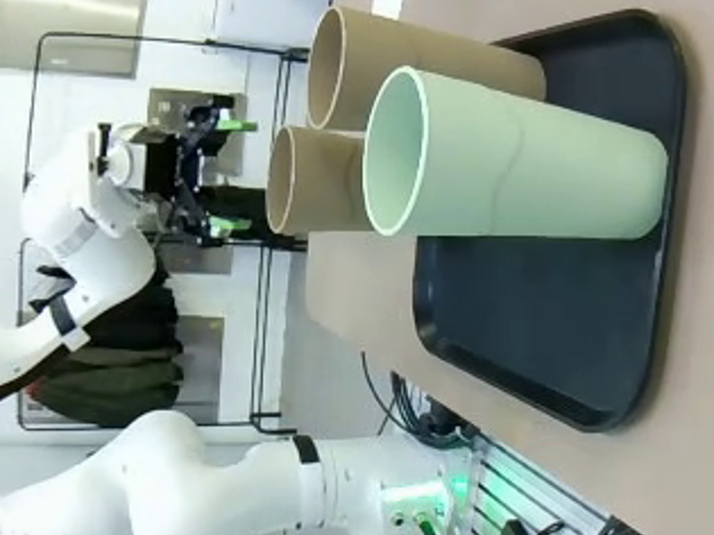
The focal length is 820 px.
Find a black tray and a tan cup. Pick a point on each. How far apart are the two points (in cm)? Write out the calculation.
Black tray: at (551, 320), depth ≈ 56.7 cm
Tan cup: at (359, 48), depth ≈ 49.1 cm
Gap in the image plane ≈ 21.3 cm
Depth gap = 56.7 - 49.1 = 7.6 cm
Total distance = √(gap in the image plane² + depth gap²) = √(21.3² + 7.6²) = 22.6 cm
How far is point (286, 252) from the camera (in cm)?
434.1
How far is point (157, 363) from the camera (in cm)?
398.6
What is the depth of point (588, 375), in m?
0.529
